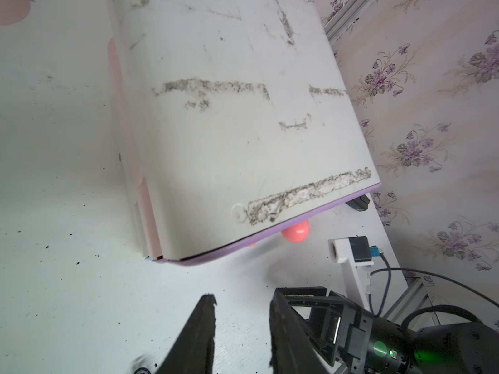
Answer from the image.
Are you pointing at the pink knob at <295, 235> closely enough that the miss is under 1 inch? nope
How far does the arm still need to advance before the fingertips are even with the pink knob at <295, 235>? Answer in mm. 70 millimetres
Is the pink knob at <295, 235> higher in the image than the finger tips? yep
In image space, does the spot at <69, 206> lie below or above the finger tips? above
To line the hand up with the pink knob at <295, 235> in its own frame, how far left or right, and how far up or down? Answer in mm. right by 42 millimetres, down by 23 millimetres
